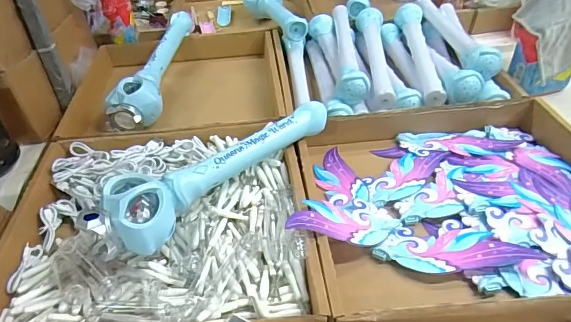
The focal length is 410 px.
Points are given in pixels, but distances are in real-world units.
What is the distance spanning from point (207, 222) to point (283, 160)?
153 millimetres

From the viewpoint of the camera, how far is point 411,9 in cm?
87.2

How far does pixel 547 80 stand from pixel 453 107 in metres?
0.181

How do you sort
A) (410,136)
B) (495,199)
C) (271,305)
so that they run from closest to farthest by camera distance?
(271,305) < (495,199) < (410,136)

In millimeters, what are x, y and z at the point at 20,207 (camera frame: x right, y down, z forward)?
(-354, 62, 517)

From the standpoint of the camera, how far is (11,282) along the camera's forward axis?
45.7cm

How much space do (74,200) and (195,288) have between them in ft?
0.884

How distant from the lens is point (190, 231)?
52.7cm

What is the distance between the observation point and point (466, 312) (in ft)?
1.327

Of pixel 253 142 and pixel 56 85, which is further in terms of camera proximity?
pixel 56 85

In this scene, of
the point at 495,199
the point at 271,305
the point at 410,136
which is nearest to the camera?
the point at 271,305

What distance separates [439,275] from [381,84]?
13.50 inches

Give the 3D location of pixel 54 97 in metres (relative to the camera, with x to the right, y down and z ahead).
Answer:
(-0.430, -0.117, 0.731)

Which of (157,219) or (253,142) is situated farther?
(253,142)

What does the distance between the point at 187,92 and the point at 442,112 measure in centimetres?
47.2

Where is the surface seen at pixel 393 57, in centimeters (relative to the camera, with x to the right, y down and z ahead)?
(21.6, -20.9, 86.2)

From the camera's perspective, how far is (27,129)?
26.99 inches

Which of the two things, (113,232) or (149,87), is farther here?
(149,87)

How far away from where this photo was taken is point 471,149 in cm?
63.3

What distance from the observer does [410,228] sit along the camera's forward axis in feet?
1.772

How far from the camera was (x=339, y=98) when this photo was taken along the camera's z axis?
0.691 m

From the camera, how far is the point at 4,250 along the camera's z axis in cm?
46.7

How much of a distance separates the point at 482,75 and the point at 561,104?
0.181 metres
